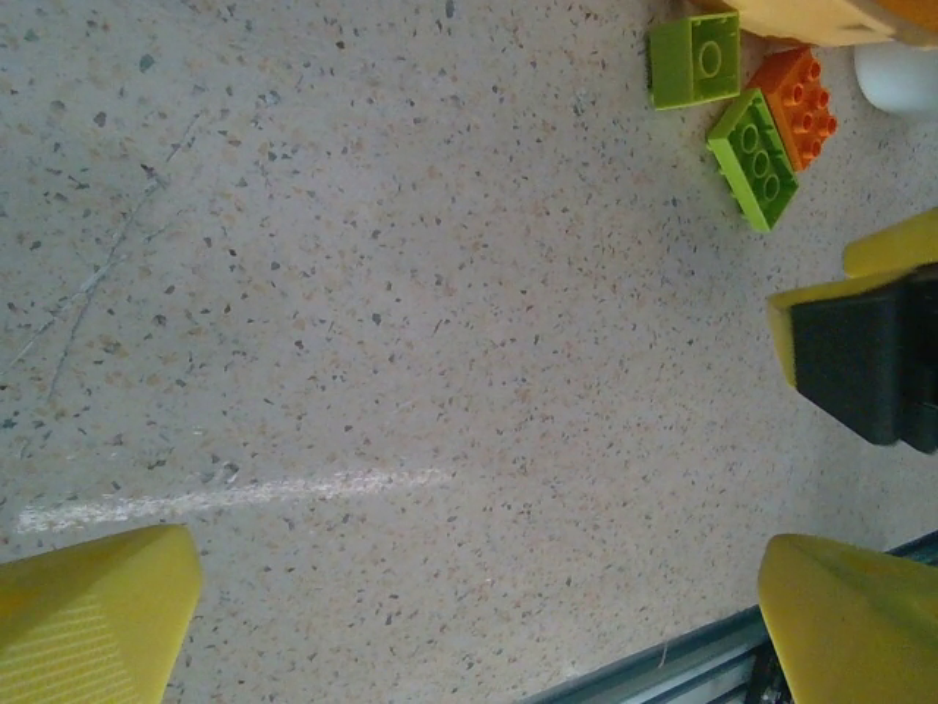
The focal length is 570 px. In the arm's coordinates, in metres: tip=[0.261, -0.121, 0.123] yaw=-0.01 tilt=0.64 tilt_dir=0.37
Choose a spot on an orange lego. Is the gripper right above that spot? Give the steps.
Orange lego: pixel (786, 77)
Going straight down, the gripper lands at: (280, 386)
Offset right in the picture: about 0.232 m
Offset up in the picture: about 0.114 m
Picture right, in the arm's axes = (cos(yaw), sin(yaw)) = (cos(-0.01), sin(-0.01)) = (1.000, -0.010)
Picture up, in the arm's axes = (-sin(yaw), cos(yaw)) = (0.010, 1.000)
Move = offset right * picture right + offset up * picture up = 0.232 * (1.000, -0.010) + 0.114 * (0.010, 1.000) = (0.233, 0.112) m
New position = tip + move = (0.261, -0.121) + (0.233, 0.112) = (0.494, -0.009) m
Distance to move = sqrt(0.233^2 + 0.112^2) = 0.259 m
Lined up (within 0.02 m)? 0.259 >= 0.02, so no
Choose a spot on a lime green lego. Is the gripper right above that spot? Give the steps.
Lime green lego: pixel (748, 147)
Going straight down, the gripper lands at: (280, 386)
Offset right in the picture: about 0.219 m
Offset up in the picture: about 0.083 m
Picture right, in the arm's axes = (cos(yaw), sin(yaw)) = (cos(-0.01), sin(-0.01)) = (1.000, -0.010)
Picture up, in the arm's axes = (-sin(yaw), cos(yaw)) = (0.010, 1.000)
Move = offset right * picture right + offset up * picture up = 0.219 * (1.000, -0.010) + 0.083 * (0.010, 1.000) = (0.220, 0.081) m
New position = tip + move = (0.261, -0.121) + (0.220, 0.081) = (0.481, -0.040) m
Distance to move = sqrt(0.220^2 + 0.081^2) = 0.234 m
Lined up (within 0.02 m)? 0.234 >= 0.02, so no
